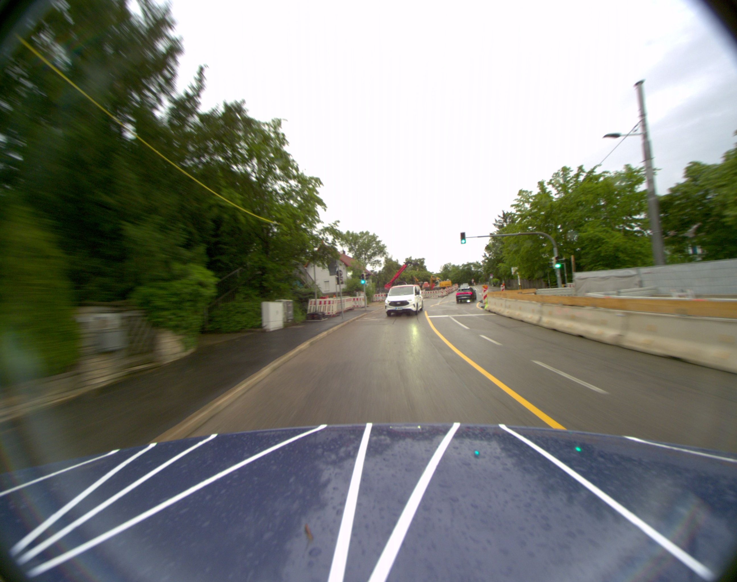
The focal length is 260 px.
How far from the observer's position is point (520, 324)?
33.0ft

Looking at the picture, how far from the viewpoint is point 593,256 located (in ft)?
65.0

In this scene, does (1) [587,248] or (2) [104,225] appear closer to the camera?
(2) [104,225]

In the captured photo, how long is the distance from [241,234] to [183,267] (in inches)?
232

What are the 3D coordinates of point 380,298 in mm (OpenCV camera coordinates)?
(1532, 638, 37641)

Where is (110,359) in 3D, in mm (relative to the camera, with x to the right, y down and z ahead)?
(-4518, 1147, 4499)

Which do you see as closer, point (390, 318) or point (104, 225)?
point (104, 225)

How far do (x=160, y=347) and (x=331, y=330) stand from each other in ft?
19.9

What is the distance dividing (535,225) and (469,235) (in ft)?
24.0

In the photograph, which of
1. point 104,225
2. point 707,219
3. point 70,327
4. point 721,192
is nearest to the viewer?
point 70,327

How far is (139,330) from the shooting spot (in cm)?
614

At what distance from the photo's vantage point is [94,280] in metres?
6.28

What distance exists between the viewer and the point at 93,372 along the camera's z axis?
434 centimetres

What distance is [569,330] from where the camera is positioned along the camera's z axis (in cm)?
786

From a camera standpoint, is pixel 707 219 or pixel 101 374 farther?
pixel 707 219

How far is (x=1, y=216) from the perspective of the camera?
452 centimetres

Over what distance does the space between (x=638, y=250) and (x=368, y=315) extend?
1875 cm

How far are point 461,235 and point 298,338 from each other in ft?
55.1

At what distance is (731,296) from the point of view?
8.73 m

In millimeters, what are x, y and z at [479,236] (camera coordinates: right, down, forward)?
(8876, -4630, 20946)

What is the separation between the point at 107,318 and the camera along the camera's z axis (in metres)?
4.64

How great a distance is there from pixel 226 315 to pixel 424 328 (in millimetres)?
8282

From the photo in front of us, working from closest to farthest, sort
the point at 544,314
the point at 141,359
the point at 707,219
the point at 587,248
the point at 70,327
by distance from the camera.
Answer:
the point at 70,327 → the point at 141,359 → the point at 544,314 → the point at 707,219 → the point at 587,248
